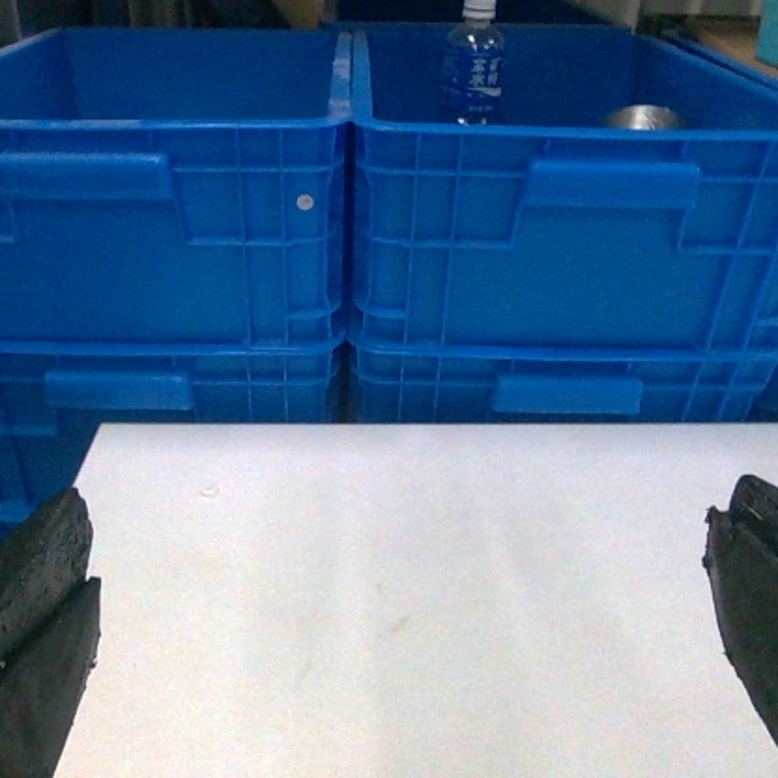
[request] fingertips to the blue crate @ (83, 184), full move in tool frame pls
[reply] 159 millimetres left; 75 millimetres down; 359 millimetres forward
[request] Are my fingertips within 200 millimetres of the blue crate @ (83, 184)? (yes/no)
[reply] no
